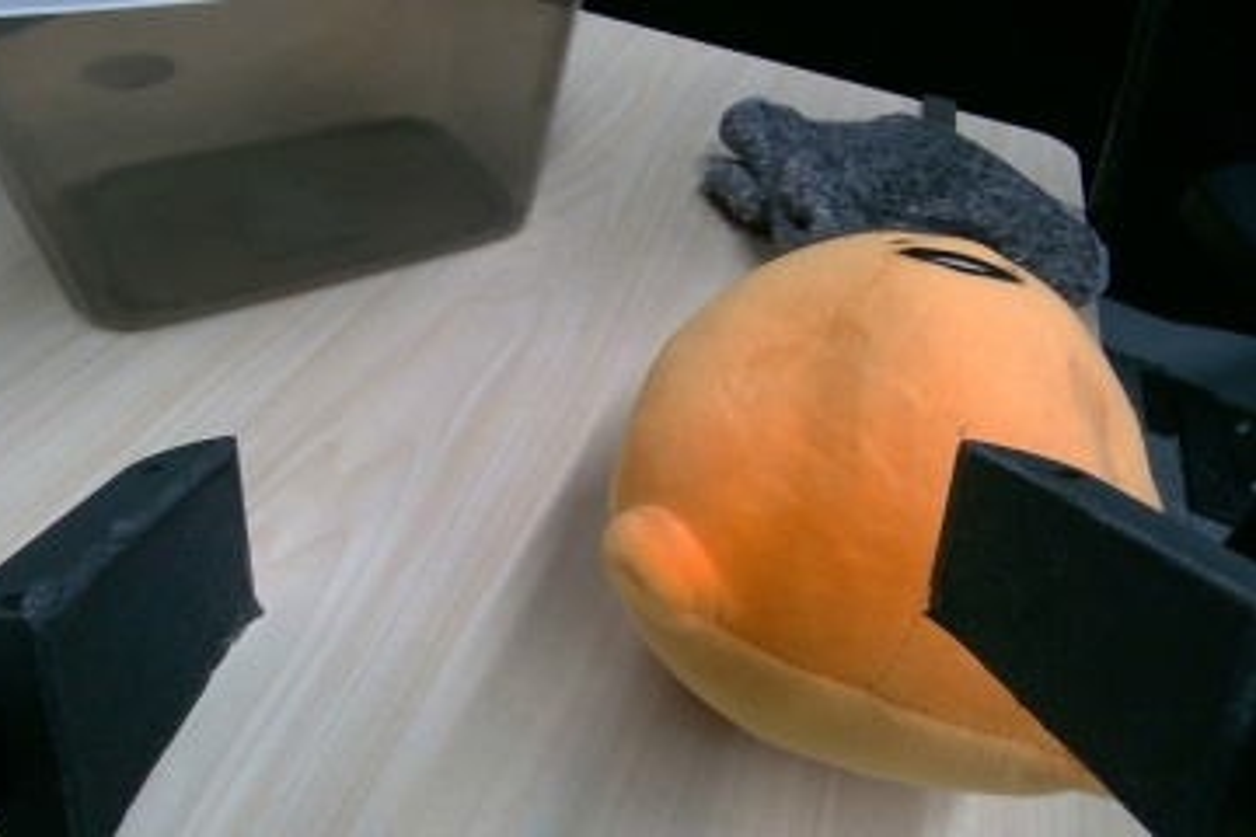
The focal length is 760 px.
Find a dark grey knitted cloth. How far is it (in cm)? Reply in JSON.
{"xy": [901, 186], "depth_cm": 36.3}
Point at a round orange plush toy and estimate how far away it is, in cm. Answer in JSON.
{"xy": [863, 538], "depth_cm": 13.9}
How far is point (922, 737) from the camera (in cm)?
14.0
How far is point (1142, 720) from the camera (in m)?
0.063
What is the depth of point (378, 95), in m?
0.278
